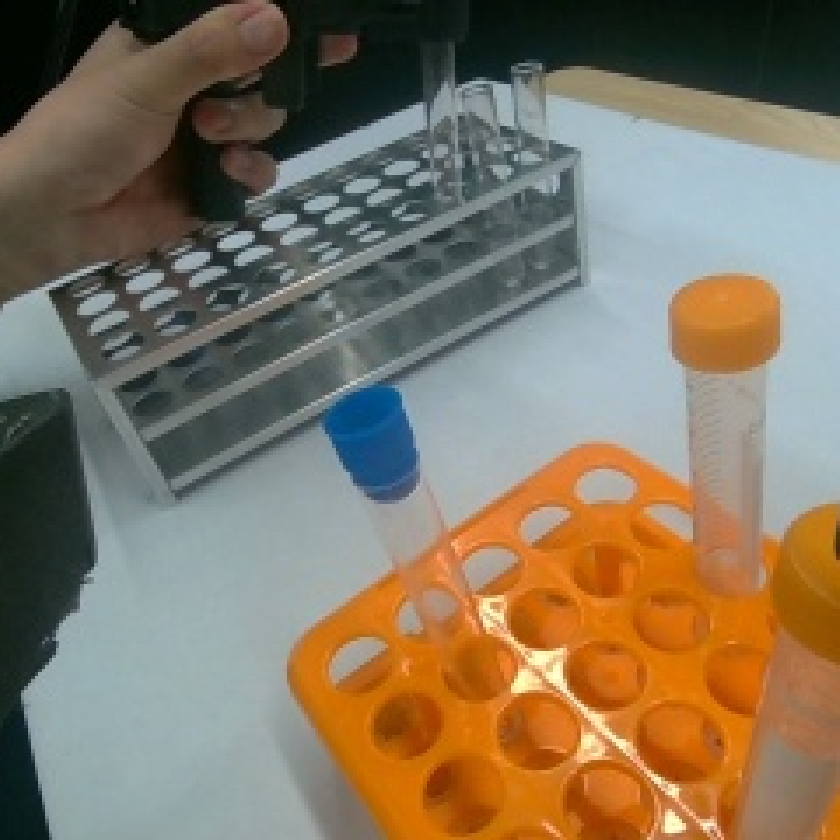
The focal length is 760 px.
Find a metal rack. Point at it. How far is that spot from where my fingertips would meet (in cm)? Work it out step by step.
Where the fingertips would meet: pixel (468, 464), depth ≈ 11.2 cm
Metal rack: pixel (341, 306), depth ≈ 34.8 cm
Forward = object depth - fingertip depth = 34.8 - 11.2 = 23.6 cm
Right of the fingertips ≈ -4.0 cm
Down from the fingertips ≈ -5.8 cm
Straight-line distance = sqrt(forward^2 + right^2 + down^2) = sqrt(23.6^2 + (-4.0)^2 + (-5.8)^2) = 24.6 cm
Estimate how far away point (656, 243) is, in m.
0.420
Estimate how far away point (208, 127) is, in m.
0.331
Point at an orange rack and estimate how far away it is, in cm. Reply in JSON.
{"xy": [596, 757], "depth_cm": 16.8}
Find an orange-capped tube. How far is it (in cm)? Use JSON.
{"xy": [726, 306], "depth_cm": 14.8}
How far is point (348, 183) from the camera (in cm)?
38.4
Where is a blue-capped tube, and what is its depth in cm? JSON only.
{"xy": [369, 432], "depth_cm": 14.3}
